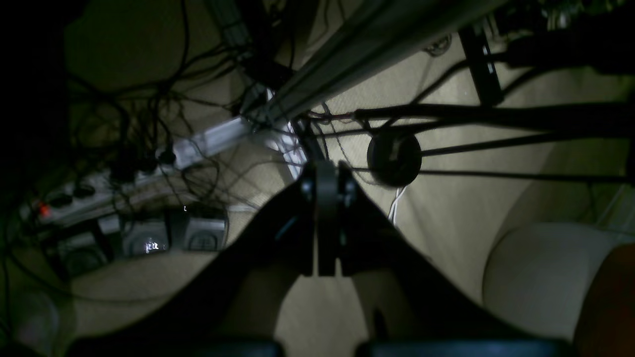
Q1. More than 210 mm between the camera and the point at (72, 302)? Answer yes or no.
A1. yes

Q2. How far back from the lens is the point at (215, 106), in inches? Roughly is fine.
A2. 22 in

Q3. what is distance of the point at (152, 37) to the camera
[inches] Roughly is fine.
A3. 20 in

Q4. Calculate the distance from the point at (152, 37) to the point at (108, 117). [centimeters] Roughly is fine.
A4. 17 cm

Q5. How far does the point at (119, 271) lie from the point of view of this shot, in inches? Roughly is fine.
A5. 22 in

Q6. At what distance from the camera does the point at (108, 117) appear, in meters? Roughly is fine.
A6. 0.50 m

